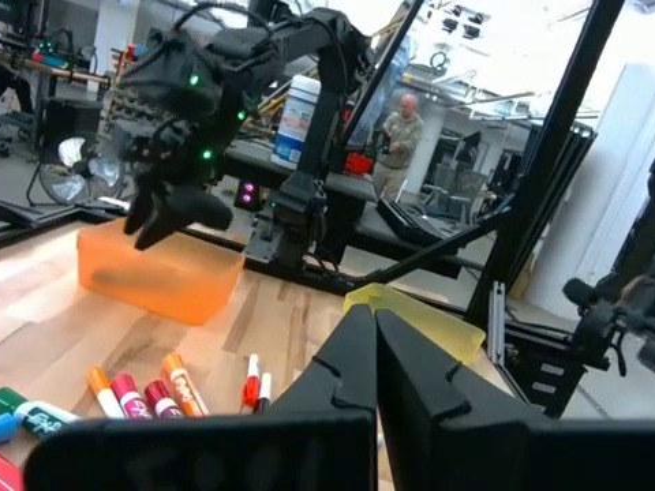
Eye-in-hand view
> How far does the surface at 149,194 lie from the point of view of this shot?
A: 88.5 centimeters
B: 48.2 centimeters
B
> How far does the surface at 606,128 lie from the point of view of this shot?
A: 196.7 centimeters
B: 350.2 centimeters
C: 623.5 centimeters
B
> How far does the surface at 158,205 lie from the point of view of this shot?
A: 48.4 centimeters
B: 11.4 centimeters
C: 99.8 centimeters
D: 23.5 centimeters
A
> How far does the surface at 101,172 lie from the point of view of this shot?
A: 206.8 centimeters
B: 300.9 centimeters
B
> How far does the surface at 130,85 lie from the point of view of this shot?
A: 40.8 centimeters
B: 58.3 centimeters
A
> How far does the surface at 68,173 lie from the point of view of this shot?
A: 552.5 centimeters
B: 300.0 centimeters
B
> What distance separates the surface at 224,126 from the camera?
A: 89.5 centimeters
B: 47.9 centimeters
B
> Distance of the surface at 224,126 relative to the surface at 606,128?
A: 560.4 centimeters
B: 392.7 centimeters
B
